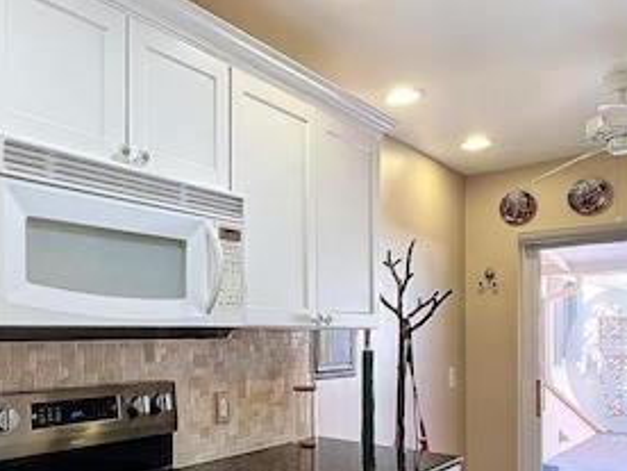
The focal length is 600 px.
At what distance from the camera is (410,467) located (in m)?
2.24

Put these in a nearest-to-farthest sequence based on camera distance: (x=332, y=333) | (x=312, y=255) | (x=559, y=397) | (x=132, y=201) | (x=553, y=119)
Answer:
(x=132, y=201) < (x=312, y=255) < (x=332, y=333) < (x=553, y=119) < (x=559, y=397)

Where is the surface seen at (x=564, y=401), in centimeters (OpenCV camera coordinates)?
(164, 115, 426)

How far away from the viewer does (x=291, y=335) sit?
9.02 feet

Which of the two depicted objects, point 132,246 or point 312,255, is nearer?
point 132,246

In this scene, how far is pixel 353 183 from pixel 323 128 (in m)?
0.27

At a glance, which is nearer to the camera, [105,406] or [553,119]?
[105,406]

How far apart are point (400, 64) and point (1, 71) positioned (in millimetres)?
1789

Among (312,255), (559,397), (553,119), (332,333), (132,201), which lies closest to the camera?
(132,201)

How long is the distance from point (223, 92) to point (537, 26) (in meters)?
1.24

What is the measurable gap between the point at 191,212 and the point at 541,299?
321cm

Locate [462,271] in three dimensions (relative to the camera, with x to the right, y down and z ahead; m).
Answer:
(1.00, 0.30, 4.50)

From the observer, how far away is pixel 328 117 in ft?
8.13

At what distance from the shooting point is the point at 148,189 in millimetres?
1614

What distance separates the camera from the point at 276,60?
7.04 feet

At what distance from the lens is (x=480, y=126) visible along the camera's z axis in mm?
3599

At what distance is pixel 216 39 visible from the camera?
1.94m

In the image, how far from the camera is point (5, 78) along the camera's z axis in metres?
1.35

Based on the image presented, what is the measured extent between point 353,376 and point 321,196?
1208 millimetres

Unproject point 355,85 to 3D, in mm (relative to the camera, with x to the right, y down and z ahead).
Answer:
(155, -655, 2952)

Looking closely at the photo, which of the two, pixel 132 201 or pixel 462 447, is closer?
pixel 132 201

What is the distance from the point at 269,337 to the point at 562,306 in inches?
97.4

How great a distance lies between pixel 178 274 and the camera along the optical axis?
67.3 inches
